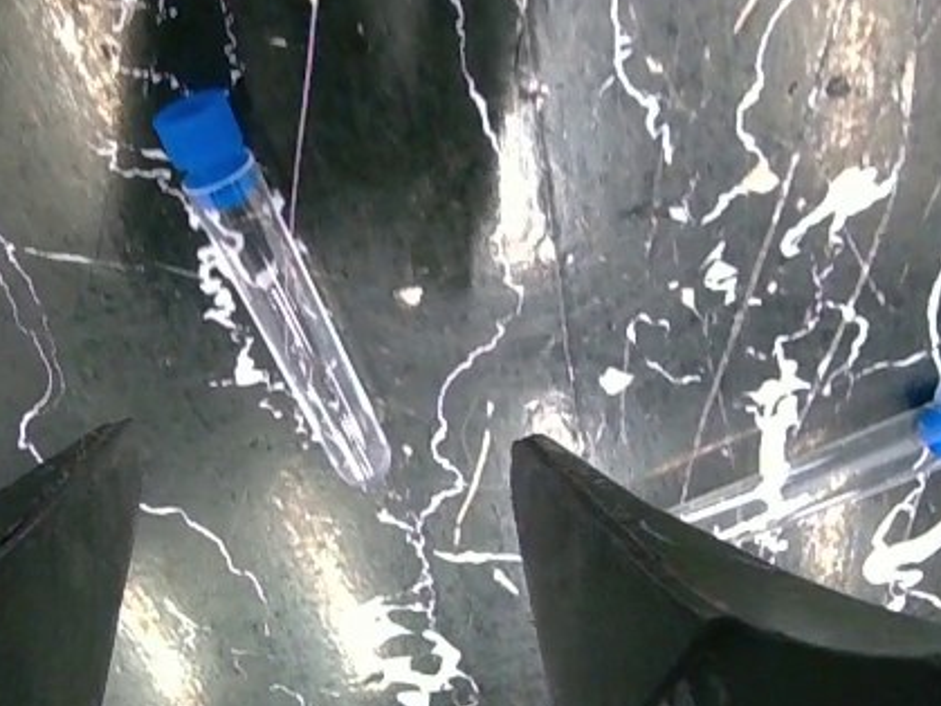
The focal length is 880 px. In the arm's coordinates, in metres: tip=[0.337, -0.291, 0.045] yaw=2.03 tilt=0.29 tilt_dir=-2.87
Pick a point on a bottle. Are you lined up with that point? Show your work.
Bottle: pixel (201, 138)
Going straight down, the gripper lands at: (324, 344)
Gap right in the image ≈ -0.020 m
Gap up in the image ≈ 0.048 m
Image right, in the arm's axes = (cos(yaw), sin(yaw)) = (cos(2.03), sin(2.03)) = (-0.443, 0.896)
Image up, in the arm's axes = (-sin(yaw), cos(yaw)) = (-0.896, -0.443)
Move = gap right × image right + gap up × image up = -0.020 × (-0.443, 0.896) + 0.048 × (-0.896, -0.443) = (-0.034, -0.039) m
Goal = tip + move = (0.337, -0.291) + (-0.034, -0.039) = (0.303, -0.330) m
Length of the move = √((-0.034)² + (-0.039)²) = 0.052 m
Lined up (within 0.02 m)? 0.052 ≥ 0.02, so no
